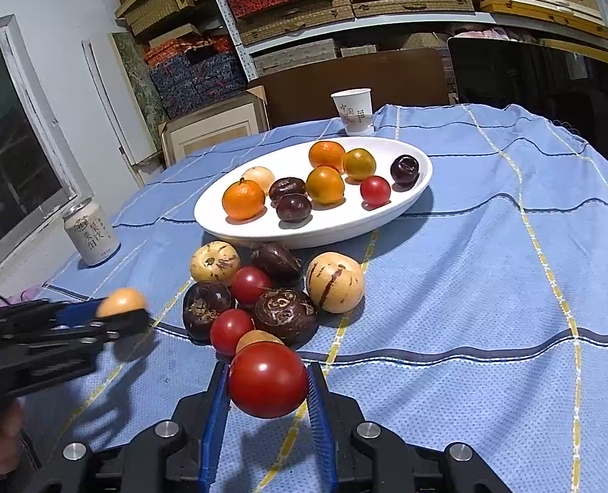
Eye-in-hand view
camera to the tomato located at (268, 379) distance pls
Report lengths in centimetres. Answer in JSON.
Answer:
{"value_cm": 9.9}
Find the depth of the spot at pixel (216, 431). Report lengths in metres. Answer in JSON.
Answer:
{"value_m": 0.074}
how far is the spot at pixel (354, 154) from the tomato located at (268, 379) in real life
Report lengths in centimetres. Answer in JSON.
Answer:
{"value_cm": 28.5}
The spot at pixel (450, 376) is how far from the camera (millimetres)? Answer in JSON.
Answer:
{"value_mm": 141}
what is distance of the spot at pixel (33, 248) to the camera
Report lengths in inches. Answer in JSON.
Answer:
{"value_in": 37.7}
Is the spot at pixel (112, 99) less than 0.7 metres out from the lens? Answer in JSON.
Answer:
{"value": false}
